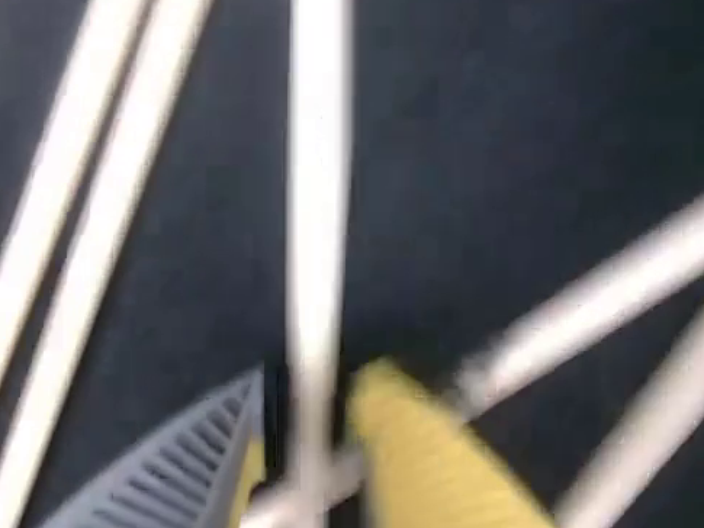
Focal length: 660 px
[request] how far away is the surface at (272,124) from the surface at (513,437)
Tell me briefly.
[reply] Estimated: 6.9 centimeters.
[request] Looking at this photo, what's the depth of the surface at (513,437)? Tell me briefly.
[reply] I'd say 12.0 centimeters.
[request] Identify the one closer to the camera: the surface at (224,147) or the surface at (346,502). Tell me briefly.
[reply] The surface at (224,147) sits closer.
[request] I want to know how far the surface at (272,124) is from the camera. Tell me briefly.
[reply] Its depth is about 9.9 centimeters.
